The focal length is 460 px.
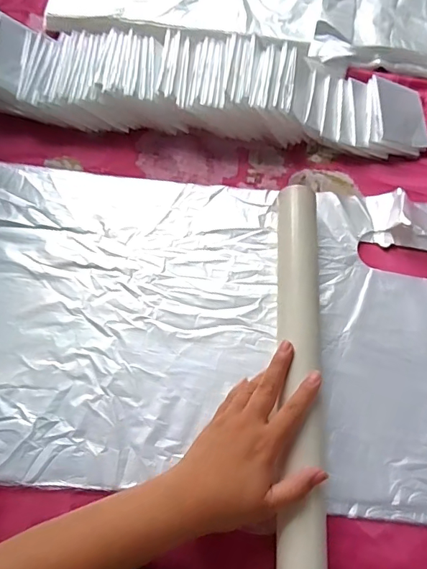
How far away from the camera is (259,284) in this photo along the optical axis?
1.506ft

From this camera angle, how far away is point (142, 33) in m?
0.541

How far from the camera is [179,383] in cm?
41.9

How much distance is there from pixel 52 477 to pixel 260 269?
26.3 centimetres

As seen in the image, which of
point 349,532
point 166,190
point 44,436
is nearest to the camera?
point 349,532

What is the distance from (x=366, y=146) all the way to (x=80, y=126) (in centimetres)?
30.8

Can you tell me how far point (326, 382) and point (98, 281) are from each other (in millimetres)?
237

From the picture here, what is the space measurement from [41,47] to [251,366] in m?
0.402

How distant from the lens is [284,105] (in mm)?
497

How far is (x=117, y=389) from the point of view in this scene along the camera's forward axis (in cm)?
41.8

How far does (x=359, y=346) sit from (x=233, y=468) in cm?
17.4

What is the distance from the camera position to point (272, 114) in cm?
50.4

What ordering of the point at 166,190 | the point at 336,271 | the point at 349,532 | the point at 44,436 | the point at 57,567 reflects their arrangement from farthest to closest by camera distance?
1. the point at 166,190
2. the point at 336,271
3. the point at 44,436
4. the point at 349,532
5. the point at 57,567

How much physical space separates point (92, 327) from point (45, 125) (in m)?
0.244

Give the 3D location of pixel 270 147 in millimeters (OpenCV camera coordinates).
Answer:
(66, -146, 529)

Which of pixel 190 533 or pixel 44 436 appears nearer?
pixel 190 533

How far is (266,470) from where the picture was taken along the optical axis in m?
0.330

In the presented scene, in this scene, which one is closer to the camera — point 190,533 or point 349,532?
point 190,533

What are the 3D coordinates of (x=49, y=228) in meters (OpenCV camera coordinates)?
(-0.159, -0.051, 0.493)

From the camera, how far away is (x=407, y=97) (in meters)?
0.528

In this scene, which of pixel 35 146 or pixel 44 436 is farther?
pixel 35 146

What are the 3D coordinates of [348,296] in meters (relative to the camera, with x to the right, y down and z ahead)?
(0.134, 0.014, 0.446)

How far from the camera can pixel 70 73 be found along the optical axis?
0.528 metres
